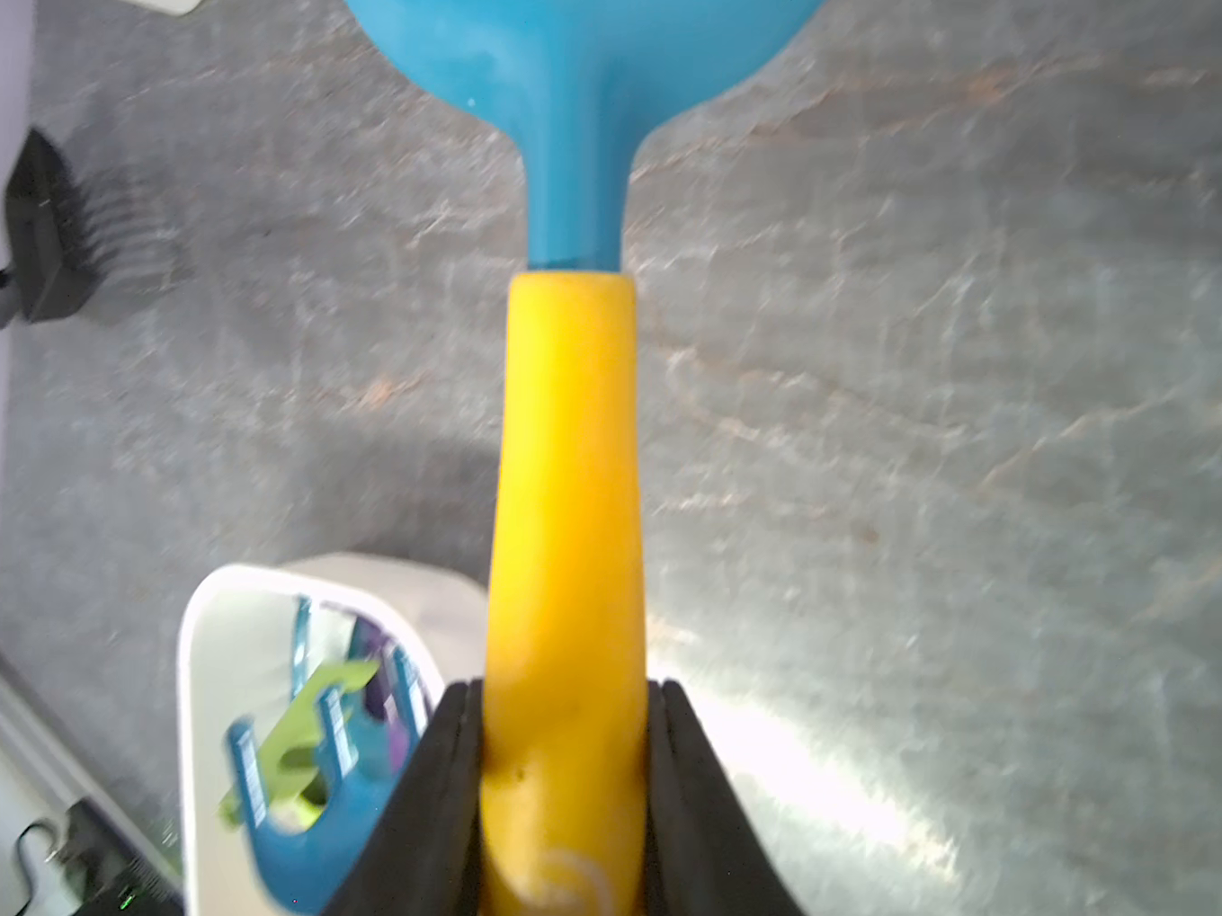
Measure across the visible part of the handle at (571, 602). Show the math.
True size ≈ 1.7 cm
Opposite edges: (489, 601), (643, 603)
Size in pixels = √((643 − 489)² + (603 − 601)²) = 154 px
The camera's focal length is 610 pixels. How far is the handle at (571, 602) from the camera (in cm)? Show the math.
Depth = focal length × true size / size in pixels = 610 × 1.7 / 154 = 6.7 cm
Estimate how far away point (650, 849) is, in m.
0.061
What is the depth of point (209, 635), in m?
0.286
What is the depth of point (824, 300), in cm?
21.0
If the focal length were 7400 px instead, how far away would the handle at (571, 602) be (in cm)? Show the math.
Depth = focal length × true size / size in pixels = 7400 × 1.7 / 154 = 81.7 cm
